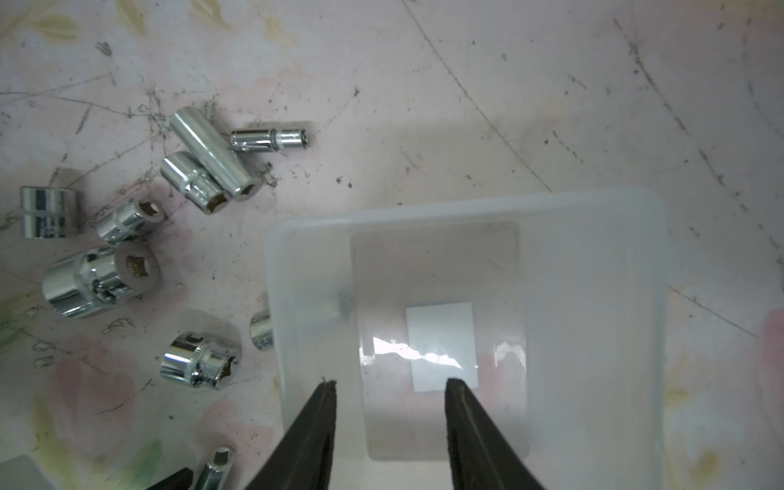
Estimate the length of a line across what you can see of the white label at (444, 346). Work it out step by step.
True size ≈ 3.3 cm
Edge pixels: (414, 349), (475, 344)
Size in the image = √((475 − 414)² + (349 − 344)²) = 61 px
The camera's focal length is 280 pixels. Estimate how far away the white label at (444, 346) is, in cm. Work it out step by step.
Distance = focal length × true size / size in the image = 280 × 3.3 / 61 = 15.1 cm
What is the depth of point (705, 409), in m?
0.146
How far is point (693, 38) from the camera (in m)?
0.130
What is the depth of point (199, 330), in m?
0.163
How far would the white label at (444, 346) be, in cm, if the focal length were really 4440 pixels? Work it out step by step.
Distance = focal length × true size / size in the image = 4440 × 3.3 / 61 = 240.2 cm
